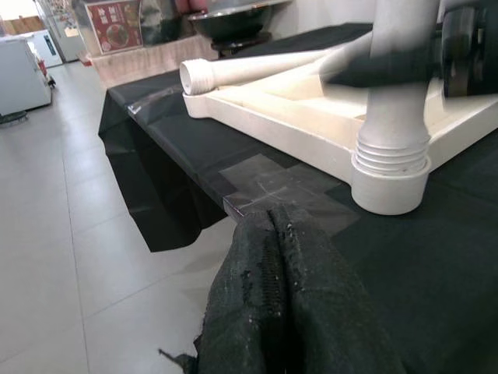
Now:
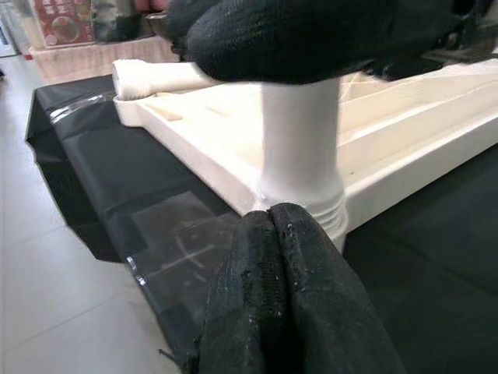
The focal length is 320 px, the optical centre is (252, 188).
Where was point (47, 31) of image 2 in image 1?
[103, 39]
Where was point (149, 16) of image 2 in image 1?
[191, 17]
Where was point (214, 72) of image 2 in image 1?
moved
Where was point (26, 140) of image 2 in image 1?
[98, 134]
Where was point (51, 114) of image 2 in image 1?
[129, 108]
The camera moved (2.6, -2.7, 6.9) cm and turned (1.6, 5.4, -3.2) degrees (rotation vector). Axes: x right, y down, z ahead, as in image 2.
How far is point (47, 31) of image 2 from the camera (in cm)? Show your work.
Match in image 1: (103, 39)
Lens distortion: small
Without the rotation = (103, 39) rotated by (-1.6, -5.4, 3.2) degrees = (76, 34)
Disparity in x = 76 - 47 = 29 px
Pixels from centre = 76 - 252 = -176 px
Depth = (focal length × move right - pixels from centre × move ahead) / disparity = (320 × 2.6 - (-176) × 6.9) / 29 = (832 - (-1214.4)) / 29 = 2046.4 / 29 = 70.6 cm
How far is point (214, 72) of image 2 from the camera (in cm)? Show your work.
Match in image 1: it moved, so can't triangulate
Estimated depth ≈ 7.5 cm
